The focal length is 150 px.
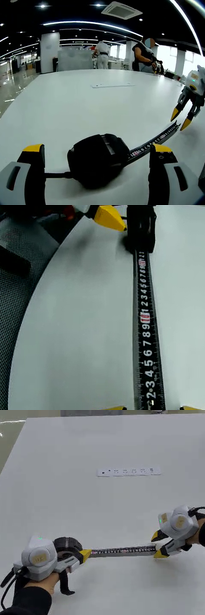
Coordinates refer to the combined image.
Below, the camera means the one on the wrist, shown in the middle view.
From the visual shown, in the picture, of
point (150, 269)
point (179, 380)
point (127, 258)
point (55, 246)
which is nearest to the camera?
point (179, 380)

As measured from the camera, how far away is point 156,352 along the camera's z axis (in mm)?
137

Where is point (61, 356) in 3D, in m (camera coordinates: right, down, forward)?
(-0.051, 0.055, 0.173)

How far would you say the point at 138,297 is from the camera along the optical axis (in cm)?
18.2

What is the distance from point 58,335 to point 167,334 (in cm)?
13.4

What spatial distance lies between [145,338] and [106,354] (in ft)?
0.148

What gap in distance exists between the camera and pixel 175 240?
0.832 ft

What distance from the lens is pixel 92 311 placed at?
0.198m

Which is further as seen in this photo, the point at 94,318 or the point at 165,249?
the point at 165,249

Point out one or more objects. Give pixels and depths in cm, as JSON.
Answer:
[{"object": "case", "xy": [141, 223], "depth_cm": 22.4}, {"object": "numbered blade", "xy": [147, 335], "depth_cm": 14.9}]

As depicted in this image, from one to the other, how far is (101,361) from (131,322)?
5.5cm

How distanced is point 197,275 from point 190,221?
22.1 cm

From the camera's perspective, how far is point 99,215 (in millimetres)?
170

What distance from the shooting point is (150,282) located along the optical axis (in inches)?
7.70

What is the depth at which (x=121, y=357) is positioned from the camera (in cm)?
15.2

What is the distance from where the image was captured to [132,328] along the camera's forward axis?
168 millimetres

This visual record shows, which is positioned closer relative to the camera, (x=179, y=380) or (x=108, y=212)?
(x=179, y=380)

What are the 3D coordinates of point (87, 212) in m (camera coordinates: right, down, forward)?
(-0.029, -0.123, 0.175)
